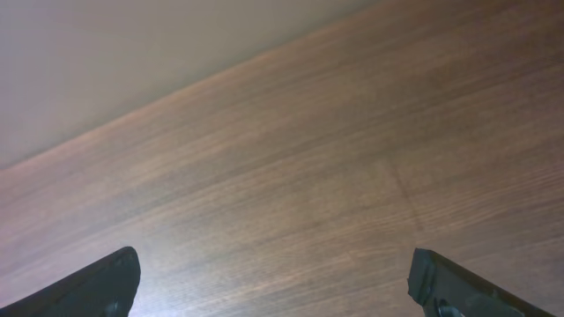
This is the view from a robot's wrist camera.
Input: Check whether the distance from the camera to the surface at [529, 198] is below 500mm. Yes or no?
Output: Yes
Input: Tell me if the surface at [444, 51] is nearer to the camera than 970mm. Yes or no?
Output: Yes
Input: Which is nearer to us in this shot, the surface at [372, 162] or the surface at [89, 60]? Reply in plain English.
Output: Of the surface at [372, 162] and the surface at [89, 60], the one in front from the camera's view is the surface at [372, 162].
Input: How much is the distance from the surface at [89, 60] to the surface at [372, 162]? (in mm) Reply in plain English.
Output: As the crow flies, the surface at [89, 60] to the surface at [372, 162] is 467mm.
